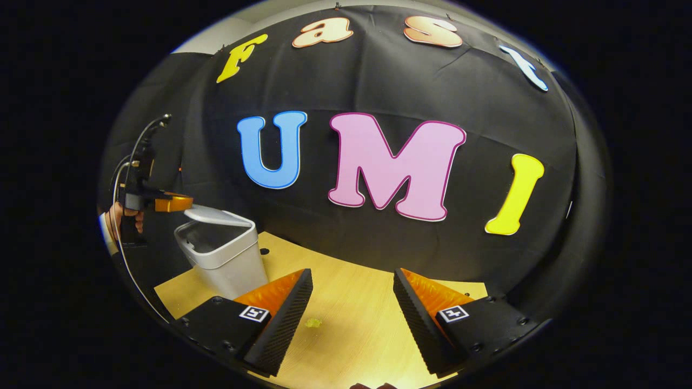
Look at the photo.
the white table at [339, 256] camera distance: no white table in this image
true distance the spot at pixel [325, 294] to the small yellowish scrap at [313, 322]: 13.0 cm
the wooden table at [357, 324] camera distance: 36.5 cm
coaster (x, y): no coaster visible
